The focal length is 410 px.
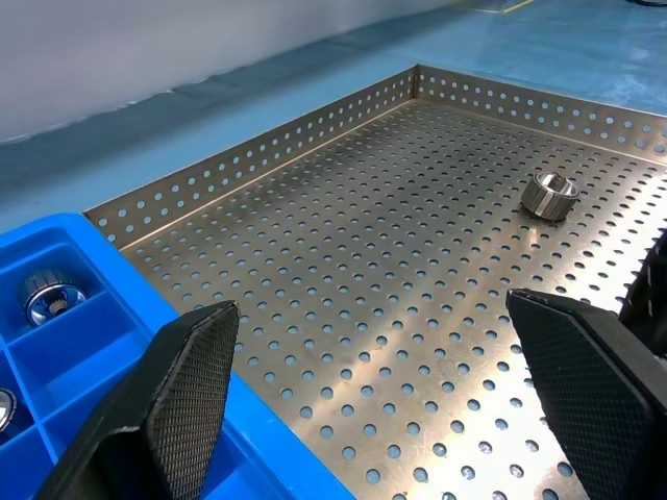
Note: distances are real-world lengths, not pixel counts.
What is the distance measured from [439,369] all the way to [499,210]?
0.524 feet

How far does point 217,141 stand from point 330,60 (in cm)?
27.3

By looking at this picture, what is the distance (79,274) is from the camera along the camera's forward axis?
0.776 ft

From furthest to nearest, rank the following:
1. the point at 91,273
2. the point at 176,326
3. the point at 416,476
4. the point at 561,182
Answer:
1. the point at 561,182
2. the point at 91,273
3. the point at 416,476
4. the point at 176,326

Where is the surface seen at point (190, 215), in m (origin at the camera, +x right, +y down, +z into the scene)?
(-0.120, -0.036, 0.340)

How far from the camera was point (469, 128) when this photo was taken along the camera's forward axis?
427mm

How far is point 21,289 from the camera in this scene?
0.230 meters

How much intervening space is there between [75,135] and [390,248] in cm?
40.3

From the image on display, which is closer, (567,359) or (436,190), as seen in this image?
(567,359)

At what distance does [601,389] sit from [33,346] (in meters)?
0.241

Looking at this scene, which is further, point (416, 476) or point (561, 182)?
point (561, 182)

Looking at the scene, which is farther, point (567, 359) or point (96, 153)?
point (96, 153)

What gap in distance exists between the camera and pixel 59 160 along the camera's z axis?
419 millimetres

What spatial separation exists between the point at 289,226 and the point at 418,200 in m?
0.109

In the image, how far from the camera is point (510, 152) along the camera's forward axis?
387mm

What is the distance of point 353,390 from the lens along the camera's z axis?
8.41 inches

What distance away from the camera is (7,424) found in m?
0.177

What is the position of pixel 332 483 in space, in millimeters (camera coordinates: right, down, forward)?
(0, 69, 122)

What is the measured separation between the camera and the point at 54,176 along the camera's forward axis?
396 millimetres

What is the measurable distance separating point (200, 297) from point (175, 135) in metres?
0.258

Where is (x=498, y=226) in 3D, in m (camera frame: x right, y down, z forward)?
(0.127, -0.024, 0.307)

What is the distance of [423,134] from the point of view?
1.385 feet

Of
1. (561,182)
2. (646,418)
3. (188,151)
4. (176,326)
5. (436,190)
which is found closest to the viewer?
(646,418)
